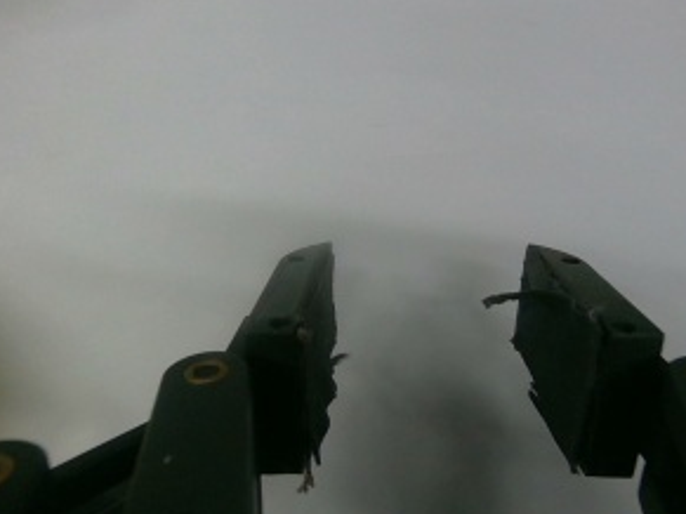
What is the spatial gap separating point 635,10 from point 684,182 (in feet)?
0.26

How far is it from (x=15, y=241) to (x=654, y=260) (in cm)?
18.0

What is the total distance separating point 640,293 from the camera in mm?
135

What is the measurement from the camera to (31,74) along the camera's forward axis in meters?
0.18

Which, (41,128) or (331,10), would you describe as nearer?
(41,128)

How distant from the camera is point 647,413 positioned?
0.229ft

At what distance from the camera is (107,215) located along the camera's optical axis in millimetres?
152

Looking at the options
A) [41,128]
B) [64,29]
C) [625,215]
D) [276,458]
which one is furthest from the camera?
[64,29]

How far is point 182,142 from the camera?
16.3 cm

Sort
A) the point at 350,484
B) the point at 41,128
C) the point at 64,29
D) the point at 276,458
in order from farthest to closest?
1. the point at 64,29
2. the point at 41,128
3. the point at 350,484
4. the point at 276,458

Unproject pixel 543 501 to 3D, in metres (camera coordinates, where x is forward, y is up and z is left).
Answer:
(0.114, -0.056, -0.046)

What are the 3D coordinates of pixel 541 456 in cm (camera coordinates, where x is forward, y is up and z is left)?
(11.8, -4.7, -4.7)

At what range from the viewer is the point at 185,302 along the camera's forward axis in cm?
13.8

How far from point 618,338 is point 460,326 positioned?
0.07 metres

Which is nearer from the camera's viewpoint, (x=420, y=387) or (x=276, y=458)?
(x=276, y=458)

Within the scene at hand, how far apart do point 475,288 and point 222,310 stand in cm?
6.8

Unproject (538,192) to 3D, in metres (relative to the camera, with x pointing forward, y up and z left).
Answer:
(0.151, 0.019, -0.059)

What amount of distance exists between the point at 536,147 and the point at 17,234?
0.15m

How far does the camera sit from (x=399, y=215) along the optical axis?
5.85 inches

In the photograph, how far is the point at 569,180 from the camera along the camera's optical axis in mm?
152

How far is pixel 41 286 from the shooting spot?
0.14m

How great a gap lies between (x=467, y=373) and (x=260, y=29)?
0.455ft
